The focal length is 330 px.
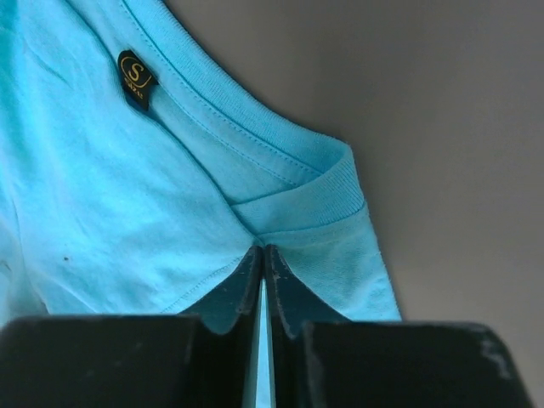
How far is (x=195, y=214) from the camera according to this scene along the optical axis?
0.15 m

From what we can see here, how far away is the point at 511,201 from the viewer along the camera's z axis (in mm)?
108

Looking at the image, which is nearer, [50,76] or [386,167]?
[386,167]

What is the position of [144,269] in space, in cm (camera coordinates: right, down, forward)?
(-6.7, 3.3, 17.6)

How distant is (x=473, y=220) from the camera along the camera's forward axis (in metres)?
0.12

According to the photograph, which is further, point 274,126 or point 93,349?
point 274,126

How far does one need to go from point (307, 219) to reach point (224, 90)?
0.191 feet

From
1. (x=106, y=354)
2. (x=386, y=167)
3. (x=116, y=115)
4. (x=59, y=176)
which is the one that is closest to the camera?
(x=106, y=354)

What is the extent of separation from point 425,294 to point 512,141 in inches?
2.63

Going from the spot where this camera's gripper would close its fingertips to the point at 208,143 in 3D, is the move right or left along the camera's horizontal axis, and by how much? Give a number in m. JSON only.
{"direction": "left", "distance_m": 0.022}

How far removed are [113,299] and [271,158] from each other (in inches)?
5.44

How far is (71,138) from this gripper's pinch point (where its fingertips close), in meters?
0.11

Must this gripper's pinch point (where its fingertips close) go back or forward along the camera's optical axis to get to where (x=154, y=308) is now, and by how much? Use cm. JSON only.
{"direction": "forward", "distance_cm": 3.8}

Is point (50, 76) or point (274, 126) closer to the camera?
point (274, 126)

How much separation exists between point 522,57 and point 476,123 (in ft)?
0.07

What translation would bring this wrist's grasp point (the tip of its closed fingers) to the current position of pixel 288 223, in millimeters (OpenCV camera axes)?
(11, -13, -12)

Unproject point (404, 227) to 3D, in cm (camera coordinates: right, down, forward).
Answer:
(5.0, 0.8, 12.5)

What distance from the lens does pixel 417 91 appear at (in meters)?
0.10

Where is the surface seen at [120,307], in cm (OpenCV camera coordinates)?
(-9.0, 6.0, 19.7)

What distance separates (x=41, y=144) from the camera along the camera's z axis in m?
0.17

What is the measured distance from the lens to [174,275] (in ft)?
0.56

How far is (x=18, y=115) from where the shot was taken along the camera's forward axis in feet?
0.54

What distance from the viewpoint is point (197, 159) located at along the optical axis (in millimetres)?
141

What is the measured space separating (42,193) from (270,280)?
15.4 cm

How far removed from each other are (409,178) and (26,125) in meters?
0.18

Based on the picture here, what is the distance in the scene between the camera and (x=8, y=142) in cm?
17.3

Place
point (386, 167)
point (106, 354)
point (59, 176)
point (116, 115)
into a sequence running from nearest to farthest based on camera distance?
point (106, 354)
point (386, 167)
point (116, 115)
point (59, 176)
